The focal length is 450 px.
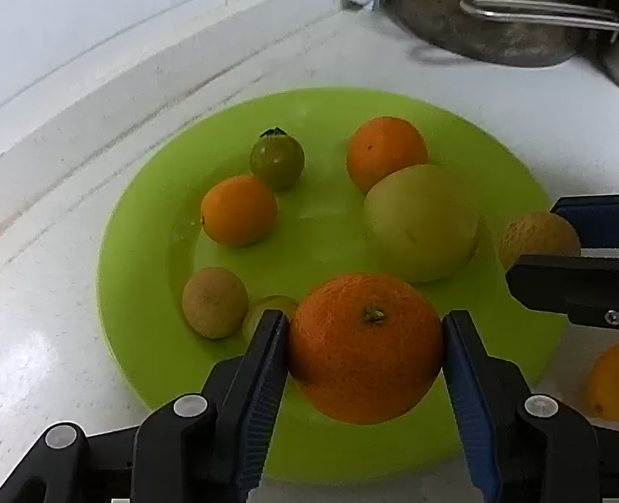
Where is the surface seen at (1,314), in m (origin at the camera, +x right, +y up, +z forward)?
(-0.172, -0.039, 0.205)

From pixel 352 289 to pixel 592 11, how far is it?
0.315 meters

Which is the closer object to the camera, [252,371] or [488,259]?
[252,371]

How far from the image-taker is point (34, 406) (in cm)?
17.5

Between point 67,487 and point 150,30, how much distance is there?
0.290 meters

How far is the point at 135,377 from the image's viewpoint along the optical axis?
16.4 cm

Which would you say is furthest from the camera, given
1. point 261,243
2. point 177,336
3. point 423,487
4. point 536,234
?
point 261,243

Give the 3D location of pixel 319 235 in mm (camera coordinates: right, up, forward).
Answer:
(5, 8, 220)

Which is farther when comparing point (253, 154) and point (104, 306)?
point (253, 154)

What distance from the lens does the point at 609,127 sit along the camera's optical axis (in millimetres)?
272

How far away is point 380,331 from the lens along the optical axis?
0.103 metres

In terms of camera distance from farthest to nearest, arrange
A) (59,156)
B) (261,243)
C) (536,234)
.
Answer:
(59,156) > (261,243) > (536,234)

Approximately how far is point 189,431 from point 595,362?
15.9 centimetres

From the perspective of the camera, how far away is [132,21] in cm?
25.5

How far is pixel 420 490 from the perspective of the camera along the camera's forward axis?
0.494ft

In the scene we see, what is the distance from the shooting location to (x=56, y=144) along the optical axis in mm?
246

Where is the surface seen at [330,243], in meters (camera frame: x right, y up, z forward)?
(0.010, 0.004, 0.217)

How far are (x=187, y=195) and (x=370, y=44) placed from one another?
218mm

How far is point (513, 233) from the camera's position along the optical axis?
133 mm

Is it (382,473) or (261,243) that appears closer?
(382,473)

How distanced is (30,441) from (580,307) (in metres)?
0.222

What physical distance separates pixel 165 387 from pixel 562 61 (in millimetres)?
387

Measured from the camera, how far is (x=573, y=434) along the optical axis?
0.065m
